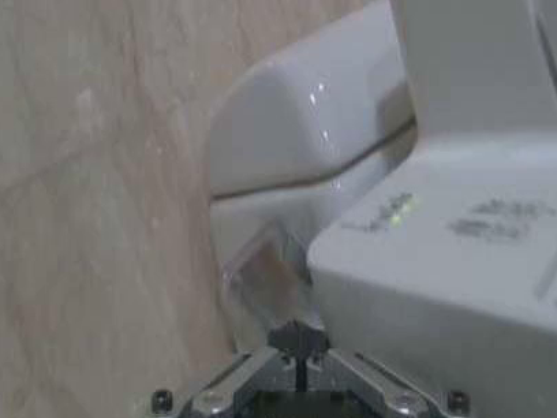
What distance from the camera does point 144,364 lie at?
0.348 m

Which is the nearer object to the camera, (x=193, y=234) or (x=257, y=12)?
(x=193, y=234)

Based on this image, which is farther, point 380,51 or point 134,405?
point 134,405

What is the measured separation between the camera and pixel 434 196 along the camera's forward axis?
0.215 metres

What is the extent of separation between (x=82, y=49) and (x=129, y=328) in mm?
171

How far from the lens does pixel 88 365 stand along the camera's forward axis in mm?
327

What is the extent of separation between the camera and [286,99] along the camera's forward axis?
0.269 m

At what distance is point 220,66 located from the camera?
421 mm

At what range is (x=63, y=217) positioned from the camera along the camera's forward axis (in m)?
0.331

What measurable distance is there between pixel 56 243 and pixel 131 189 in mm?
64

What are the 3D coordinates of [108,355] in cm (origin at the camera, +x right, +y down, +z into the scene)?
(-13.0, 8.4, 33.5)

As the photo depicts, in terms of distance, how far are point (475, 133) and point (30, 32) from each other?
1.041ft

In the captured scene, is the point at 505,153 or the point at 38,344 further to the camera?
the point at 38,344

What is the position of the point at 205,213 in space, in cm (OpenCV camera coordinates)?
(-6.6, 0.4, 39.4)

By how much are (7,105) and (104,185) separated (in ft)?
0.258

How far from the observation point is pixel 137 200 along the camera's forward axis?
1.190ft

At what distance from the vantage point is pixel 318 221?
0.270m

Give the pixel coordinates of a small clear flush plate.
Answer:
(265, 276)
